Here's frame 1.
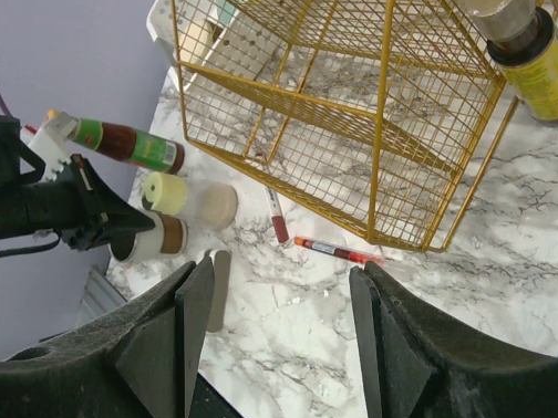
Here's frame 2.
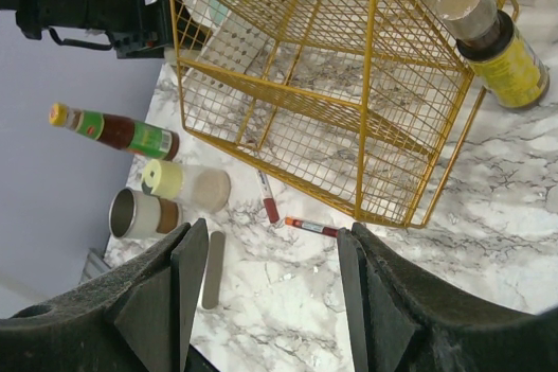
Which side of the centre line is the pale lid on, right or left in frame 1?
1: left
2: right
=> 2
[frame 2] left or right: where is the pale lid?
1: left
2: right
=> 2
